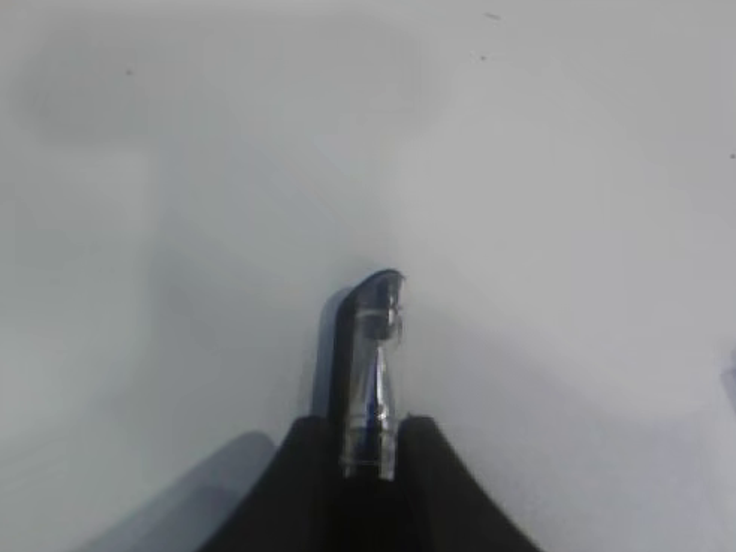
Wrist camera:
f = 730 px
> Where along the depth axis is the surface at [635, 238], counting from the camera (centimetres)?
about 16.0 cm
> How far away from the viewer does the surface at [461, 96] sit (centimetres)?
about 16.9 cm
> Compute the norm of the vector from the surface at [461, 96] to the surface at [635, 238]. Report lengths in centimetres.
about 5.0 cm
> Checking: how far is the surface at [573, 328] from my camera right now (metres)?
about 0.148 m
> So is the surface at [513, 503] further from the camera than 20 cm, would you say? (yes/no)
no
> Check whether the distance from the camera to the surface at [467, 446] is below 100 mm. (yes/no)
no
